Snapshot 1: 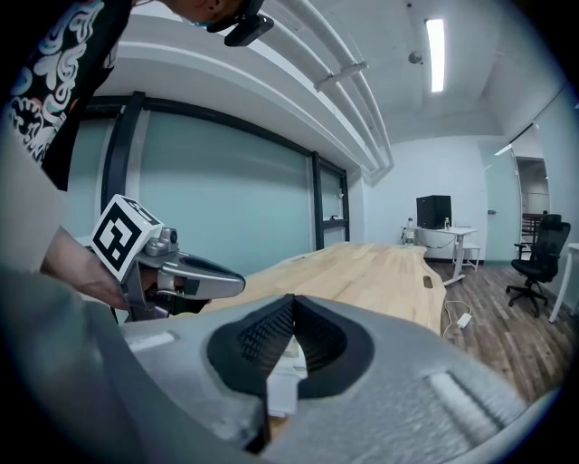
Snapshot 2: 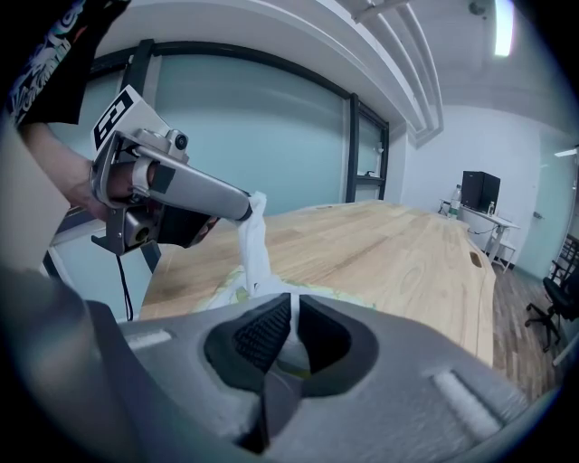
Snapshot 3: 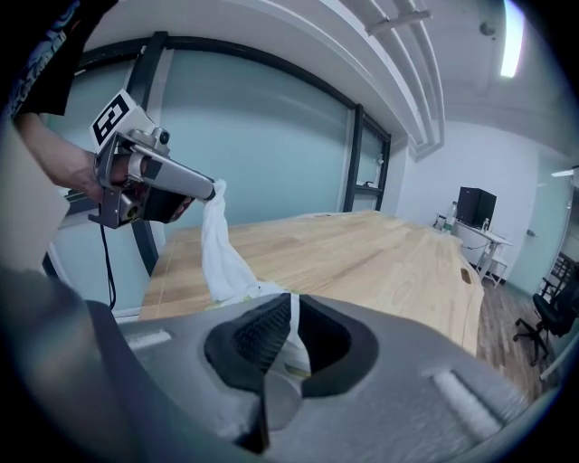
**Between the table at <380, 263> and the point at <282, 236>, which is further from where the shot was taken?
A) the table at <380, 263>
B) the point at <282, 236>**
B

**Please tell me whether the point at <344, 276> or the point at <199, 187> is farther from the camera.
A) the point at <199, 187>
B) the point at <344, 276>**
B

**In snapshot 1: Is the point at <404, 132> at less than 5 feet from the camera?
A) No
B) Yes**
A

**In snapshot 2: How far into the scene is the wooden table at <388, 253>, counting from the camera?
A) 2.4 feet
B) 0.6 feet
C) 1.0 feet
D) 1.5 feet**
C

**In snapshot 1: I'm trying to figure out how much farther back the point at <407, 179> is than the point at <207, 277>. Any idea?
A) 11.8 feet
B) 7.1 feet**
B

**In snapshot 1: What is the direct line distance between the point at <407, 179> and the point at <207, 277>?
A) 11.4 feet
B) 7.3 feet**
A

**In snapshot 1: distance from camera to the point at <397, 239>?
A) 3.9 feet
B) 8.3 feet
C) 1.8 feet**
B

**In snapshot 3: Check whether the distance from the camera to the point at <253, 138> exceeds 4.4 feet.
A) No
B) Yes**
A

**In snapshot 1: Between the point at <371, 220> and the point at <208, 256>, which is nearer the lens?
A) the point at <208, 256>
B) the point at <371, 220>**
A

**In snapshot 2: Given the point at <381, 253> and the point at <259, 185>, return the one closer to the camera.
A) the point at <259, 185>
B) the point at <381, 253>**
B

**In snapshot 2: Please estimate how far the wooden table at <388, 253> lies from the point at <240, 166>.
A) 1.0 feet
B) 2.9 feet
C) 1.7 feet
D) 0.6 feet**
B

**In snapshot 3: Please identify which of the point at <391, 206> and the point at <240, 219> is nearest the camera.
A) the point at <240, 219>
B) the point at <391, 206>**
A

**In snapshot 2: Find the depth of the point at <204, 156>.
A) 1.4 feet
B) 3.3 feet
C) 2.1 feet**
C

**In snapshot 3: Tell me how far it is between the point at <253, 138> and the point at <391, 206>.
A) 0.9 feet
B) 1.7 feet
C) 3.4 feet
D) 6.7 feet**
D

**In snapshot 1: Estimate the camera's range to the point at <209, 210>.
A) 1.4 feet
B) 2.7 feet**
B

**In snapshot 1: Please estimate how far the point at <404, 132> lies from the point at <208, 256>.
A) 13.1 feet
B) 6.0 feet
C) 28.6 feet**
A

